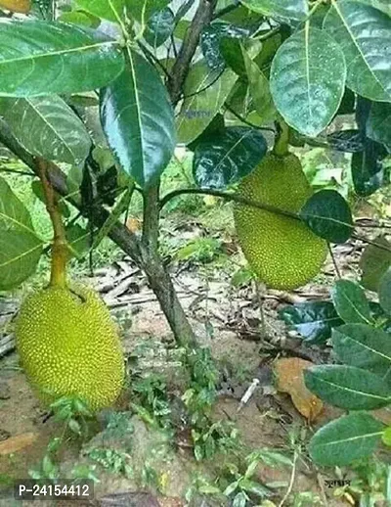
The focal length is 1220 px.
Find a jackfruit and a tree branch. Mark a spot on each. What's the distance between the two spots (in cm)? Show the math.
Jackfruit: at (276, 231), depth ≈ 231.8 cm
Tree branch: at (228, 198), depth ≈ 232.7 cm
Offset across the image ≈ 11.0 cm
Depth offset = 232.7 - 231.8 = 0.9 cm
Straight-line distance = sqrt(offset across the image^2 + depth offset^2) = sqrt(11.0^2 + 0.9^2) = 11.0 cm
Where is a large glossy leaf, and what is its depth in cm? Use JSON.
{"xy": [139, 120], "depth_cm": 165.4}
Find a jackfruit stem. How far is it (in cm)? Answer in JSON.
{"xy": [57, 229], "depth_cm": 220.5}
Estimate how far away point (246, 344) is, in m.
2.79
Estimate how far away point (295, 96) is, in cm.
161.7
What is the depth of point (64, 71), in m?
1.56
